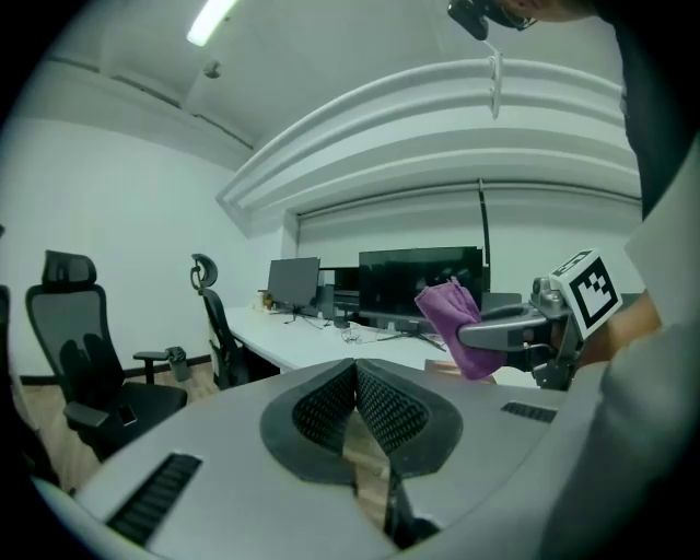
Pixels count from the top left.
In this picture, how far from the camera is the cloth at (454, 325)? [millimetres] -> Maybe 178 mm.
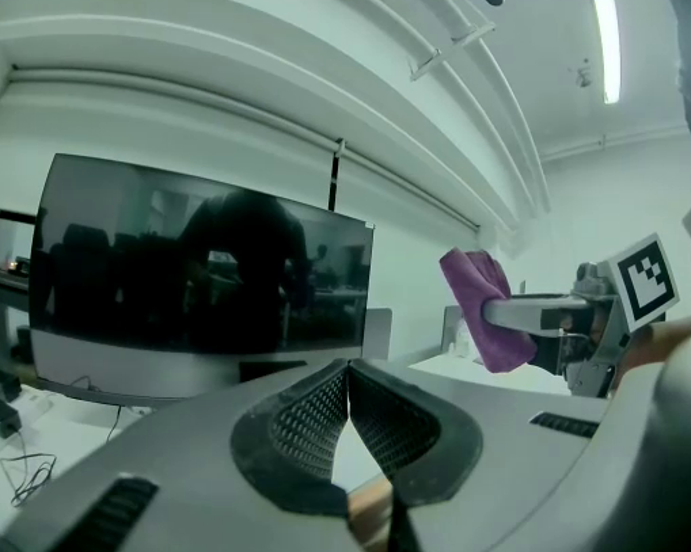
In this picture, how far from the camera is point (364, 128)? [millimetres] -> Maybe 794 mm.
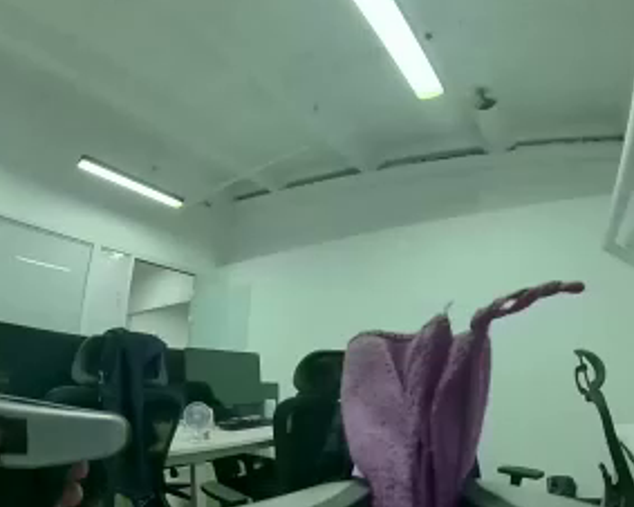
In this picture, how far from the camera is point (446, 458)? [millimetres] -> Maybe 81 mm.
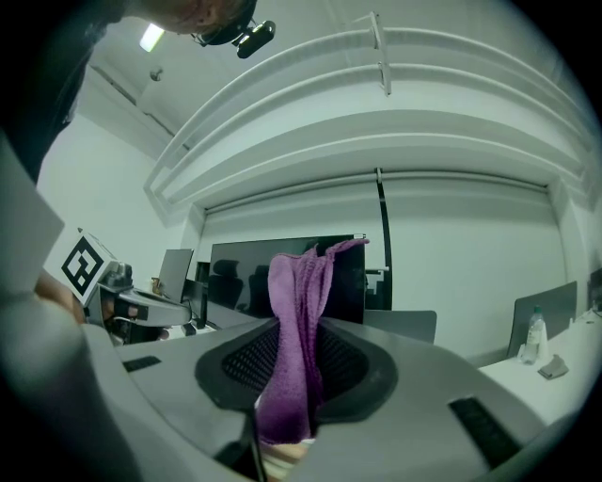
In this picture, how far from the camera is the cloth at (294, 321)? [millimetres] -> Maybe 100 mm.
